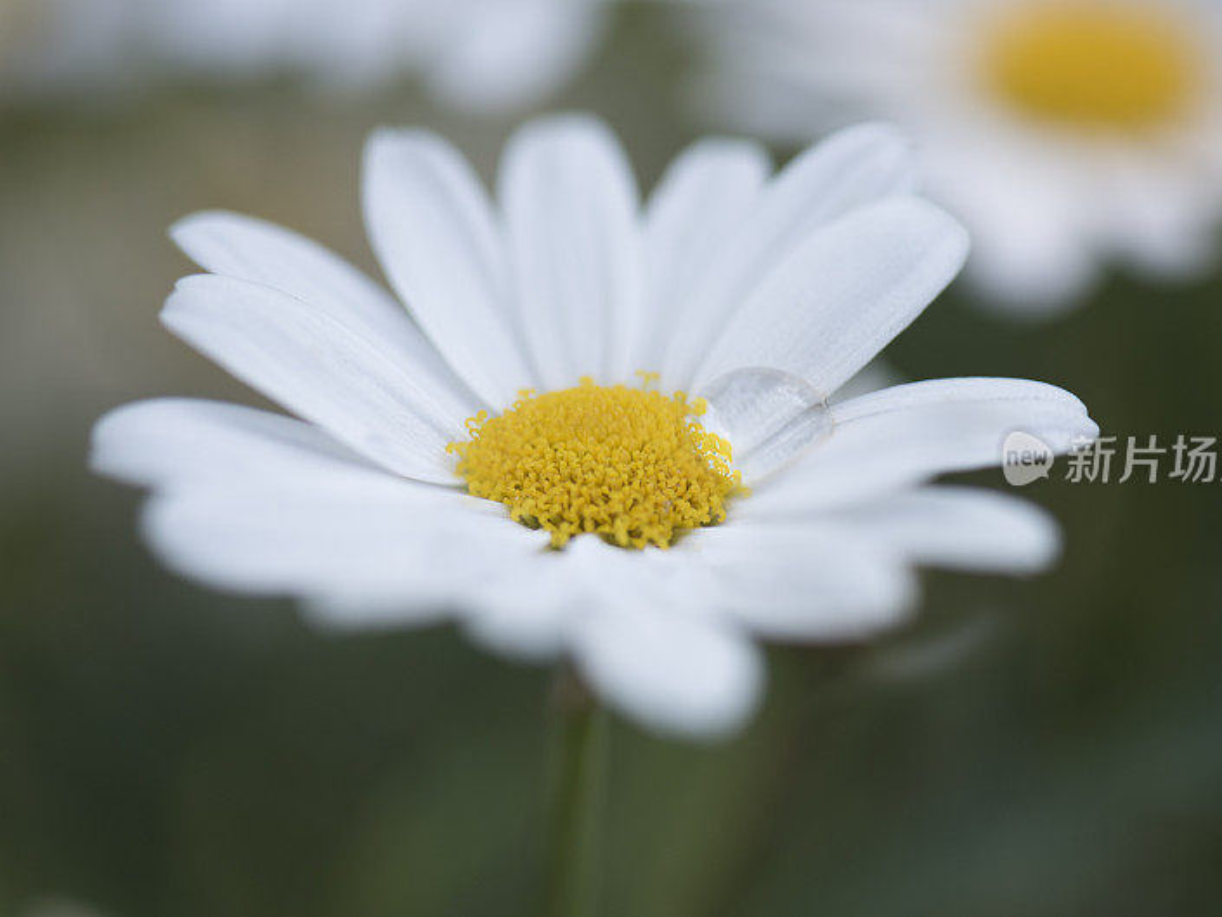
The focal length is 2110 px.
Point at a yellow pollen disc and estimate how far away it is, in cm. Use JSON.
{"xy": [602, 465], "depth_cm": 10.0}
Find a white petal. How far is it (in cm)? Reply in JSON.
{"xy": [335, 541], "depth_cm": 8.6}
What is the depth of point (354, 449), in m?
0.10
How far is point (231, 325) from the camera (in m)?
0.10
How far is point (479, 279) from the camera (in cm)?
11.2
